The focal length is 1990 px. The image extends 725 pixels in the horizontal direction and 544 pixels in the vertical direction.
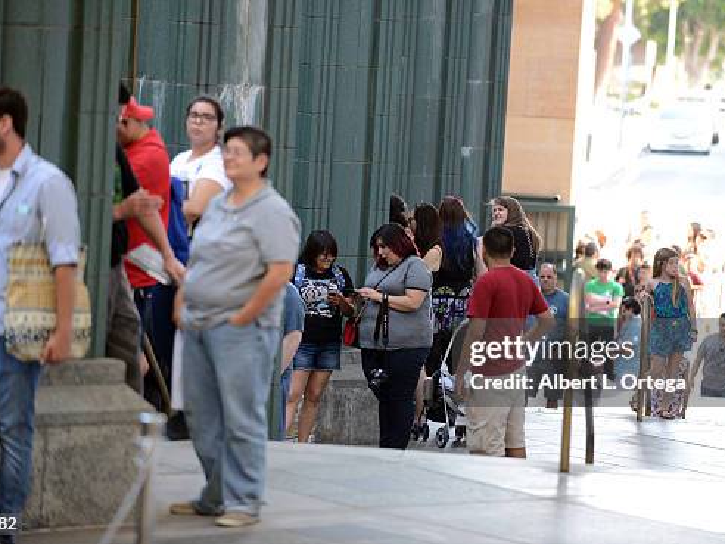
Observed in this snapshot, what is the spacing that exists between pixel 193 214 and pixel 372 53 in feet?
23.4

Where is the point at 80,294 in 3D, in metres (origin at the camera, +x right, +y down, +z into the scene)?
(-1.12, 0.09, 7.92)

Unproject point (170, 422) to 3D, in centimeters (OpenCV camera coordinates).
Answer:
(-100, 78, 1035)

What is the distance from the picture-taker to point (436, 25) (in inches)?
699

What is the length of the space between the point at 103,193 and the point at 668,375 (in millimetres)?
9342

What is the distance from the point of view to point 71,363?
8654 mm

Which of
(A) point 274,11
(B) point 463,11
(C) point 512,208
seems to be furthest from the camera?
(B) point 463,11

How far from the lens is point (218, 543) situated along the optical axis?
8.36m

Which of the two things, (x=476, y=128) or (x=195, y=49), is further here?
(x=476, y=128)

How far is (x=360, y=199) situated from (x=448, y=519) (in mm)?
7617

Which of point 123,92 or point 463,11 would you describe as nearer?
point 123,92

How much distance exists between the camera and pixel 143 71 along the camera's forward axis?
13.3m

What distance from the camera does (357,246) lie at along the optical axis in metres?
17.0

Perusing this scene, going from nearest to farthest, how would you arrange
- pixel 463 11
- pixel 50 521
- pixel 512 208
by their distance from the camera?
pixel 50 521 → pixel 512 208 → pixel 463 11

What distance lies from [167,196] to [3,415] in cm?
202

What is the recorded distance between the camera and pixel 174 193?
31.5 ft

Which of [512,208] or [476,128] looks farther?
[476,128]

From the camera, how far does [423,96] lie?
1792 cm

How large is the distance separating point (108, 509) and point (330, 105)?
8310 millimetres

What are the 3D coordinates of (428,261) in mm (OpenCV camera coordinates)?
(495, -78, 15045)

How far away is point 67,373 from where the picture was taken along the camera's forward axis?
863 centimetres

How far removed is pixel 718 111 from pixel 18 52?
2834 inches

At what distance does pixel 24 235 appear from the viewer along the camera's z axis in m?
7.69
